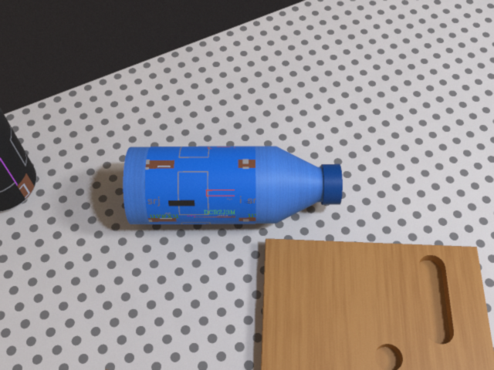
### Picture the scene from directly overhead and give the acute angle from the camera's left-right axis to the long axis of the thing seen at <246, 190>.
0°

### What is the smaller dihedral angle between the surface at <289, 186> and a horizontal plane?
42°

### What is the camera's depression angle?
59°

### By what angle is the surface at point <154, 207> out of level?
64°

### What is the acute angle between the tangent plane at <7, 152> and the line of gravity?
0°

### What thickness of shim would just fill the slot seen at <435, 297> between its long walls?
19 millimeters

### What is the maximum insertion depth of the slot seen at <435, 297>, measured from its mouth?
10 millimeters

